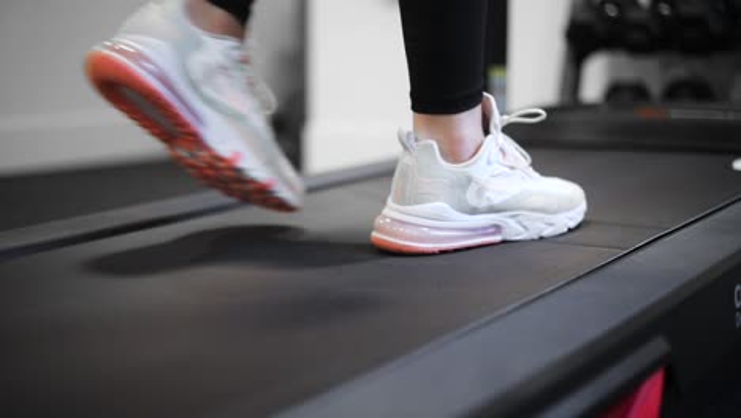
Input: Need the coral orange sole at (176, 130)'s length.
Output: ~0.30 meters
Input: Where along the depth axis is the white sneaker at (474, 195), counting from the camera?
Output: ~1.50 meters
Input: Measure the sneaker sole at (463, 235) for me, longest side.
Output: ~0.25 meters
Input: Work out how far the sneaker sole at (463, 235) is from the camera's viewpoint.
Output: ~1.50 meters
